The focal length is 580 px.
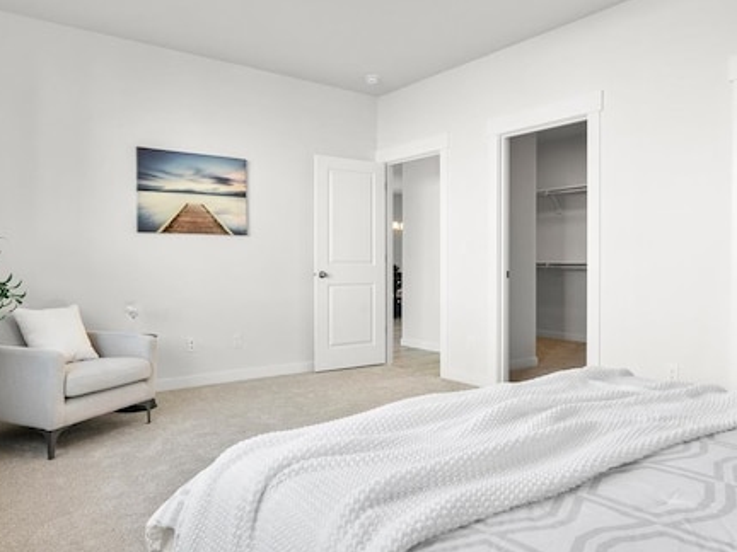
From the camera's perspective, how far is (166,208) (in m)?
4.69

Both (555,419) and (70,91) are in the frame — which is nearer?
(555,419)

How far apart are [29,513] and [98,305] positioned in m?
2.21

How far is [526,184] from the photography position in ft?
19.8

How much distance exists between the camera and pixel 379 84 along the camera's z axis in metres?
5.58

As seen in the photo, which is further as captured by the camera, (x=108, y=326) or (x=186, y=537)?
(x=108, y=326)

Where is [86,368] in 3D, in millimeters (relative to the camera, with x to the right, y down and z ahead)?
(-1647, 540, 3336)

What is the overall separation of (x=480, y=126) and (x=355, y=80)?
136 cm

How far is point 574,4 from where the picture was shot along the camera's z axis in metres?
3.90

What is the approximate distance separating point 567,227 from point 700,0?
14.6 feet

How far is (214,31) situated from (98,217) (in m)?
1.68

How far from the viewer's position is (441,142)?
17.1ft

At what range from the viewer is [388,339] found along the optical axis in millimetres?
6015

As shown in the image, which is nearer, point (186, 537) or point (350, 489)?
point (350, 489)

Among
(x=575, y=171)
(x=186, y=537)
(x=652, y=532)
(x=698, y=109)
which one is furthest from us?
(x=575, y=171)

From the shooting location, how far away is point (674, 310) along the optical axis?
365 centimetres

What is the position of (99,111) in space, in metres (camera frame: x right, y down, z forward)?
(-2.08, -1.27, 4.37)

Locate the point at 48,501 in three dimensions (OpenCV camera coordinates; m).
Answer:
(-1.40, 0.99, 2.52)

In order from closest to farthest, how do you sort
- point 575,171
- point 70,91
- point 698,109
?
1. point 698,109
2. point 70,91
3. point 575,171

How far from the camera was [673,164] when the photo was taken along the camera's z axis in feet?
11.9

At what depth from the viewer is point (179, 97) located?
4754 mm

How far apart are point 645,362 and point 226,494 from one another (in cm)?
326

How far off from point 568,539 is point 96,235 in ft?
13.8
